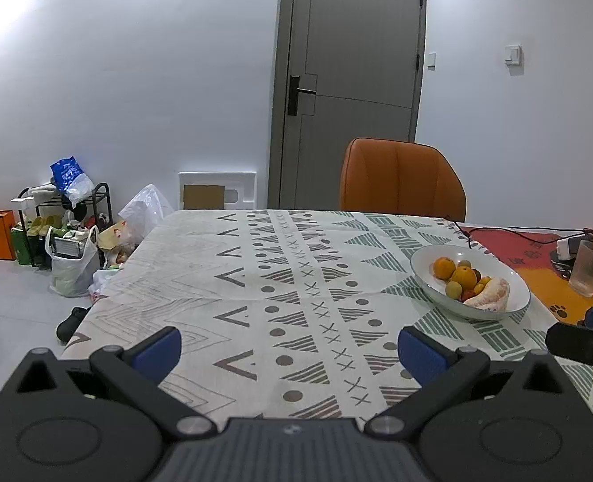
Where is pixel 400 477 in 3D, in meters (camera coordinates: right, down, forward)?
(0.018, 0.040, 0.043)

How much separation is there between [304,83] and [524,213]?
4.247ft

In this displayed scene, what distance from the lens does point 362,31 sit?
1.586 metres

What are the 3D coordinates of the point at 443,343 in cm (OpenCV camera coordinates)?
(17.8, 12.2, 35.5)

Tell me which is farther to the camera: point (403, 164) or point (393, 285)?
point (403, 164)

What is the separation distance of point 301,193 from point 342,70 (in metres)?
0.768

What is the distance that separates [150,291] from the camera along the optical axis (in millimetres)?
409

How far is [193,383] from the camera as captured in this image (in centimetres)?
27.9

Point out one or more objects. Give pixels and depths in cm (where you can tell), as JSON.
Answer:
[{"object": "glass", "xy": [589, 267]}, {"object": "shoe rack", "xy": [46, 224]}, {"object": "patterned tablecloth", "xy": [250, 292], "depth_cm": 43.6}, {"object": "white bowl", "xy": [423, 261], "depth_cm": 50.1}, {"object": "orange chair", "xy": [401, 176], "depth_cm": 102.8}]

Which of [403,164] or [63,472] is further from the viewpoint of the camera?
[403,164]

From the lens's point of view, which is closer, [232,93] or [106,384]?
[106,384]

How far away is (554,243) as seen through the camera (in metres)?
0.729

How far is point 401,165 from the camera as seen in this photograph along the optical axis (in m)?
1.024

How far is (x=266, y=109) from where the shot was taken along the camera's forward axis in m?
1.719

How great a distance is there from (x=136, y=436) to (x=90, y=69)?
210.2 centimetres

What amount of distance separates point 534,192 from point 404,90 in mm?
1093

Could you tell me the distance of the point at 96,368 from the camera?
74 millimetres

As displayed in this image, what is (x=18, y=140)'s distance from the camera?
4.926 feet
